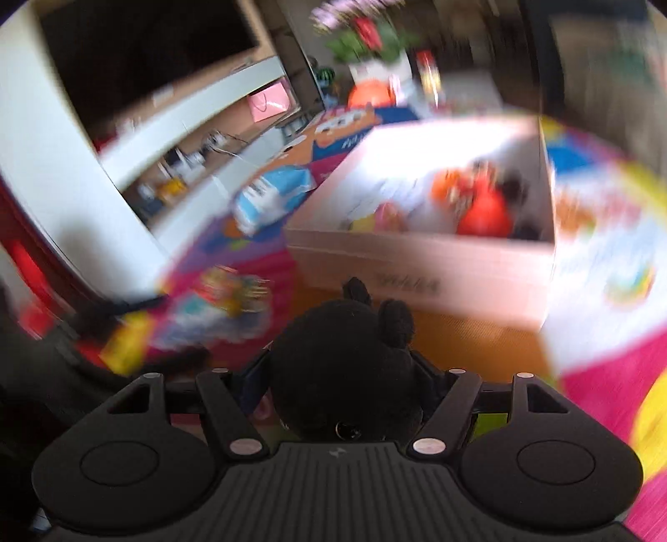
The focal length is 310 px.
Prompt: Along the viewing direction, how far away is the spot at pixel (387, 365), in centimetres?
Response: Approximately 10.5 centimetres.

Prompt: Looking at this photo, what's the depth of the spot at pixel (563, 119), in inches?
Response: Approximately 50.9 inches.

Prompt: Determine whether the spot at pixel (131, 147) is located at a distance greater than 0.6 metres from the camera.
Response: Yes.

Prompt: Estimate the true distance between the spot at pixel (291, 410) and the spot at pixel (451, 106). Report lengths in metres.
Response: Approximately 0.586 metres.

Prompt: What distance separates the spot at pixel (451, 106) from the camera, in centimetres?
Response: Approximately 49.0 centimetres.

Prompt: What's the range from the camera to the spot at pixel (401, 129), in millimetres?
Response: Approximately 312 millimetres.

